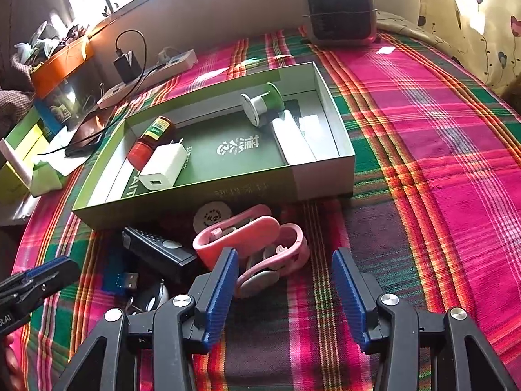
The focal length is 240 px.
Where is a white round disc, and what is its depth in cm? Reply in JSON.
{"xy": [212, 218], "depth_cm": 15.1}
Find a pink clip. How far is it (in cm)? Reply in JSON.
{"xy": [253, 244], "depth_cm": 12.5}
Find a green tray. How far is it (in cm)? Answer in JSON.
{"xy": [320, 169], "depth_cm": 14.0}
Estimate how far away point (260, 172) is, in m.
0.137
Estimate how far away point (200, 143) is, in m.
0.227
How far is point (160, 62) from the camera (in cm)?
41.8
